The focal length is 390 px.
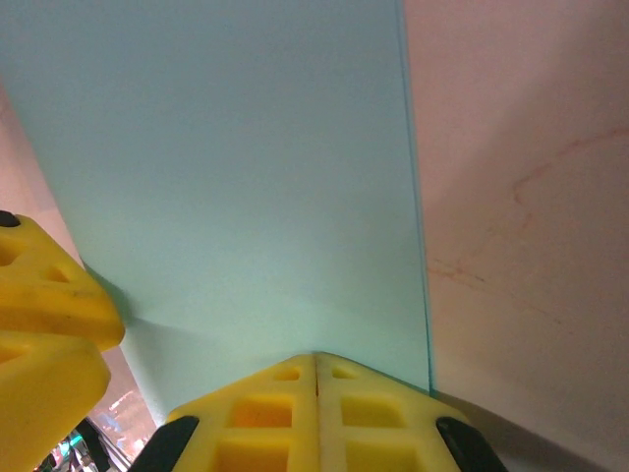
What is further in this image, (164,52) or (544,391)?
(164,52)

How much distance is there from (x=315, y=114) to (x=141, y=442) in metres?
0.266

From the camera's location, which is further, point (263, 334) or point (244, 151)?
point (263, 334)

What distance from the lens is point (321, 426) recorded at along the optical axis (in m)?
0.061

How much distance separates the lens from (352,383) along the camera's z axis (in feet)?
0.246

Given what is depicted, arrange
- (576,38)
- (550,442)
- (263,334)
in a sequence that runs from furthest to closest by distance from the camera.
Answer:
(263,334), (550,442), (576,38)

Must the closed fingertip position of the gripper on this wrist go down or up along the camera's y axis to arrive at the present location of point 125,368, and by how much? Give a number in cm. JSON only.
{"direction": "down", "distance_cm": 3.6}

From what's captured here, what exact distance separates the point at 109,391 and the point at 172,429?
226 millimetres

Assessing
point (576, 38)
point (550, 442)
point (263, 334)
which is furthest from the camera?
point (263, 334)

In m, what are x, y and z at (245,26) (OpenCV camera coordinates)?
(-0.012, -0.036, 0.066)

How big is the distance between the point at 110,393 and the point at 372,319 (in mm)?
238

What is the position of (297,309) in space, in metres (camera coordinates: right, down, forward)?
(-0.003, 0.017, 0.088)

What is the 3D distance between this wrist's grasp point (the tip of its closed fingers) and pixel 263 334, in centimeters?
1.7

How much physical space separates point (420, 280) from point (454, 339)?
0.012 meters

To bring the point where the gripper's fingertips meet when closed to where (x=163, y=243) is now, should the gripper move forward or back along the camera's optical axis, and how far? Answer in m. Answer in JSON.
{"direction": "forward", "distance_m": 0.020}

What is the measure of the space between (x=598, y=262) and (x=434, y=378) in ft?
0.120

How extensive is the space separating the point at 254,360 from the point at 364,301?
0.156ft

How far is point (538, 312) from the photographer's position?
0.056m

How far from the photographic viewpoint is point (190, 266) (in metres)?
0.110

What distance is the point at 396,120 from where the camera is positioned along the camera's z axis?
58 millimetres

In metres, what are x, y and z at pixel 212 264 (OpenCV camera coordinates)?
(-0.026, 0.007, 0.102)

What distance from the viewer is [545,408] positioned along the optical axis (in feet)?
0.202

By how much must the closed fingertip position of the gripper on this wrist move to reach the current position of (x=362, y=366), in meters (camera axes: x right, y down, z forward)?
(0.009, -0.006, -0.011)

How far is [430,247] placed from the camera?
0.063 m

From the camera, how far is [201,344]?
4.90 inches

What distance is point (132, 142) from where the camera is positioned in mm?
104

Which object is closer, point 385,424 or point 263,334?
point 385,424
